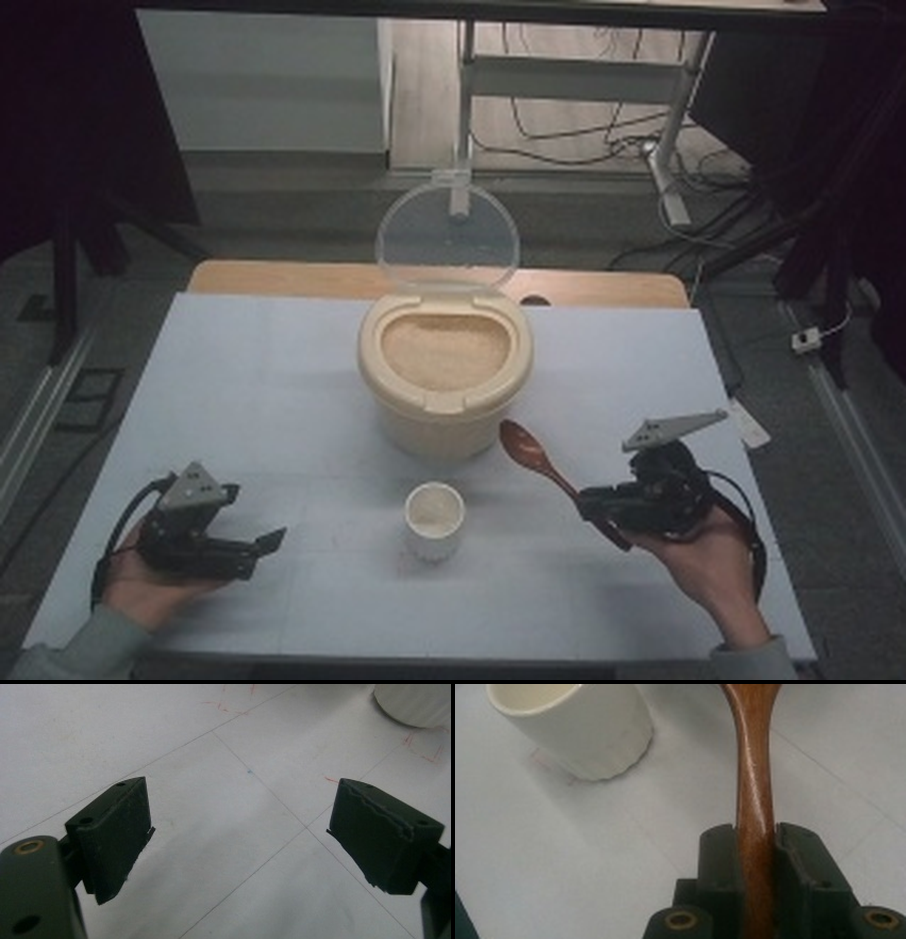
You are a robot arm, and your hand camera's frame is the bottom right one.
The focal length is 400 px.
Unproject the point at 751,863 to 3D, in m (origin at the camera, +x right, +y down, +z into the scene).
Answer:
(0.017, 0.012, 0.094)

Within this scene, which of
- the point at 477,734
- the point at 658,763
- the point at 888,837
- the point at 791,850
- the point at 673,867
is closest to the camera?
the point at 791,850

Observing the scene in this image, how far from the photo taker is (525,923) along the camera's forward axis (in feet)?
0.735

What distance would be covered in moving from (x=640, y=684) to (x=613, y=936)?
0.163 m

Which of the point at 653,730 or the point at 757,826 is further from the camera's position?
the point at 653,730

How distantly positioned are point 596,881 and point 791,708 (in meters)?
0.146

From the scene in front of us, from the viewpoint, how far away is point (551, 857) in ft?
0.777

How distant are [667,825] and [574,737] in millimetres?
65

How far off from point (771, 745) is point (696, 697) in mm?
61

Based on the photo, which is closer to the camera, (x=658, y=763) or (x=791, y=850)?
(x=791, y=850)

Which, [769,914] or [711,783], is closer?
[769,914]

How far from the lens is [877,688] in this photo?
0.691 ft

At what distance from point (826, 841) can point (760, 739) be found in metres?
0.094

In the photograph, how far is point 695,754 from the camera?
233mm

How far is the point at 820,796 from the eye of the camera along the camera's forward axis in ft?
0.644

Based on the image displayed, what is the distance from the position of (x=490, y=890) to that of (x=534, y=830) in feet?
0.139

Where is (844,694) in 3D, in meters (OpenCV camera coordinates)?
(0.092, -0.066, 0.216)

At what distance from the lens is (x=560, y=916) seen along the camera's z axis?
219mm

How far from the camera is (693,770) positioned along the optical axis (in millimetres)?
229

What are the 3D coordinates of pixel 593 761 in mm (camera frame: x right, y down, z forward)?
(-47, -27, 224)

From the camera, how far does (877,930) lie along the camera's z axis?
0.204 ft

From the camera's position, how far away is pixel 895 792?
0.184m

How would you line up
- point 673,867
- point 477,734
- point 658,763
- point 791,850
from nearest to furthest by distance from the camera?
point 791,850
point 673,867
point 658,763
point 477,734
